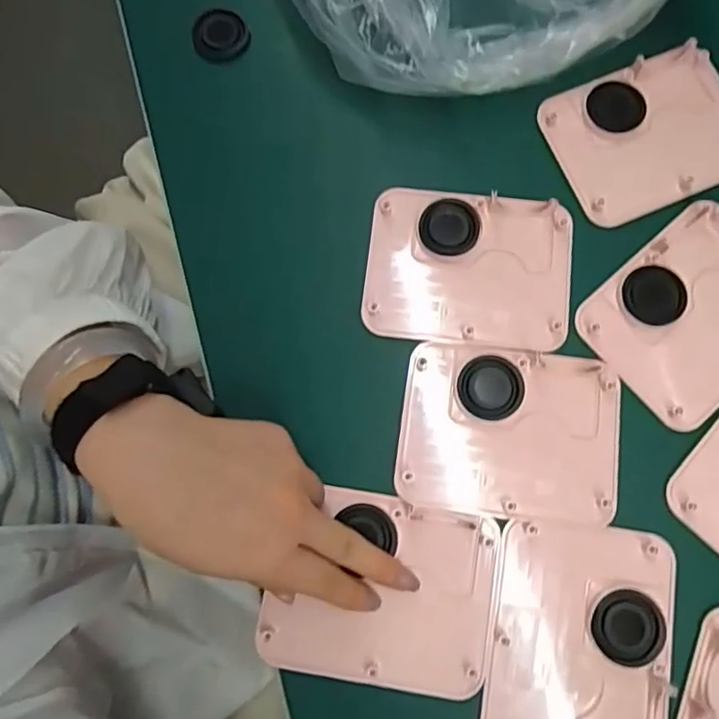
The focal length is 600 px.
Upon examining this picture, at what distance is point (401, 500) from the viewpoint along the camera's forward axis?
34.9 centimetres

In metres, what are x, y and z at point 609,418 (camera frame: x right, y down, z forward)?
(0.147, 0.034, 0.344)

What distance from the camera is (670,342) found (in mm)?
349

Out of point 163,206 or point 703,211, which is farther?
point 163,206

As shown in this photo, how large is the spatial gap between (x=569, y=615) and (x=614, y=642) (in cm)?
2.6

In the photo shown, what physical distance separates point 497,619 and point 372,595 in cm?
7.0

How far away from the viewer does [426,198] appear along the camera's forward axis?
0.379 metres

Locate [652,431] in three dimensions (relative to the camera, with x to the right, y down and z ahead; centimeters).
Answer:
(17.3, 4.2, 34.4)

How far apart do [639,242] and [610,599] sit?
8.27 inches

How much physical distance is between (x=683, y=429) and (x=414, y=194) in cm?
21.7

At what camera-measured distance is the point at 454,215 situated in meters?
0.372

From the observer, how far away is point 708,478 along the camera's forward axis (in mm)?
335

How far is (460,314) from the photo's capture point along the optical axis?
36.2cm

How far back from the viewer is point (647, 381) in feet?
1.140

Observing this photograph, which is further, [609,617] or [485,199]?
[485,199]

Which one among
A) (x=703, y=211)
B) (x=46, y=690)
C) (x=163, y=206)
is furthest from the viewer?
(x=163, y=206)

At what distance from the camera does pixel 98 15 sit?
173.9 centimetres

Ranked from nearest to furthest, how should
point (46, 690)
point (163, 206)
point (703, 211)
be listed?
point (46, 690), point (703, 211), point (163, 206)

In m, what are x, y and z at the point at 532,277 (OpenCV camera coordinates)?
(0.107, -0.051, 0.364)

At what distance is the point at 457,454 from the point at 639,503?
0.353 ft

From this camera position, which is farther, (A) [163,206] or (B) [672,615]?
(A) [163,206]

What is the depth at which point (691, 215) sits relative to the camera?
0.360 meters
